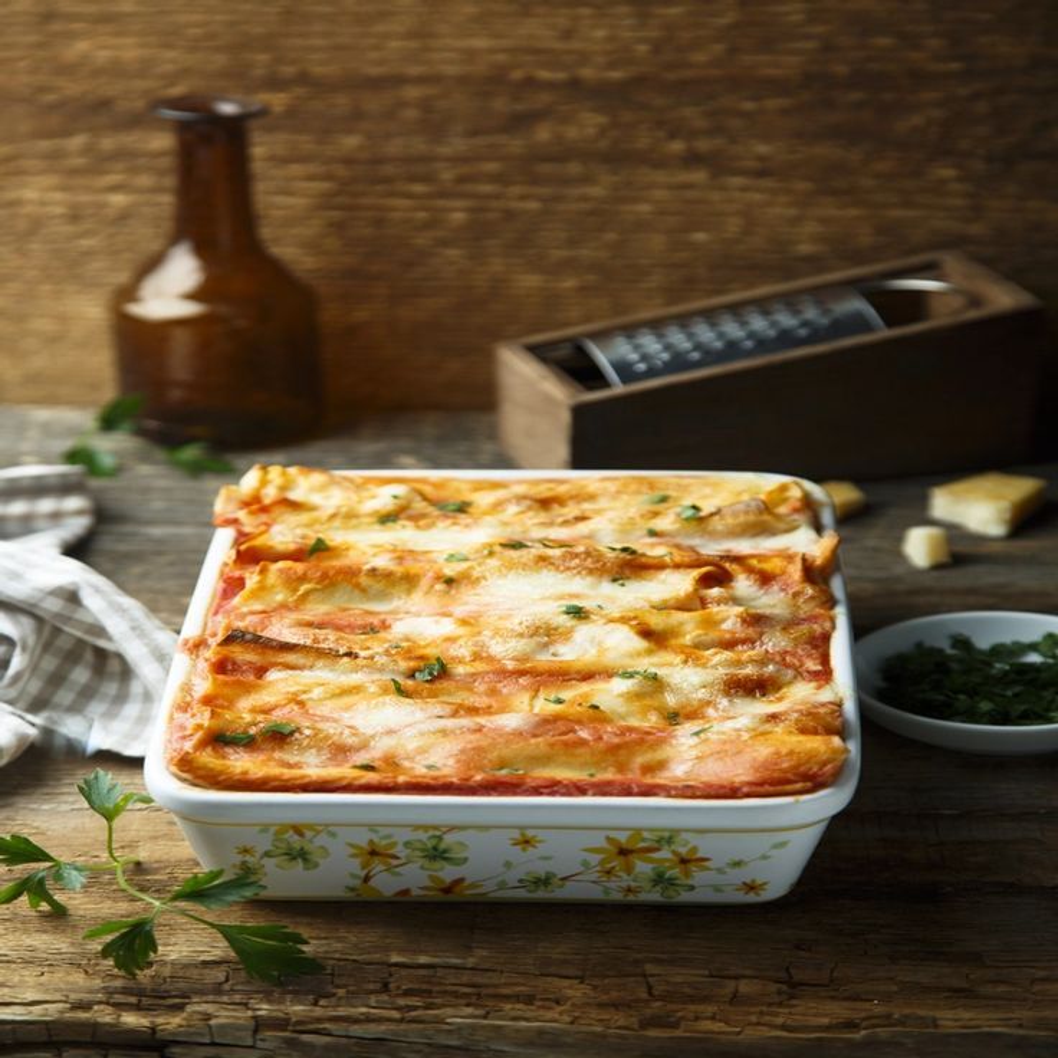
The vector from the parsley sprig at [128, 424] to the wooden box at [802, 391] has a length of 31.9 centimetres.
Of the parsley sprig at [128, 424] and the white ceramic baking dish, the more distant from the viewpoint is the parsley sprig.
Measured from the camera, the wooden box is 114.9 centimetres away.
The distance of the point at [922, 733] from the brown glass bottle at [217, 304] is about 39.7 centimetres.
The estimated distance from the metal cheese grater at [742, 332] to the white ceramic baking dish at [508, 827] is 38.9 centimetres.
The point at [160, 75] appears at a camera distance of 123.0 centimetres.
